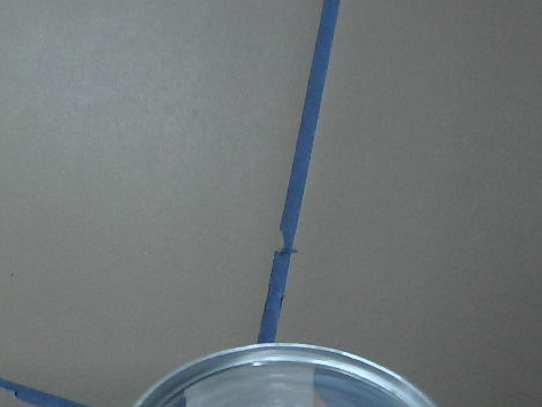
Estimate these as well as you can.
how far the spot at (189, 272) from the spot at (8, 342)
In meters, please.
about 0.140 meters
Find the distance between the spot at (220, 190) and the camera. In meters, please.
about 0.336 meters
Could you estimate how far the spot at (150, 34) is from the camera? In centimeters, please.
about 36.0 centimeters
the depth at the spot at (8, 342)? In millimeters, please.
about 356 millimeters
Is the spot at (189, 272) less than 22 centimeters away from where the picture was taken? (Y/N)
N
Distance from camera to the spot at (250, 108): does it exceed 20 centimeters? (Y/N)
Y
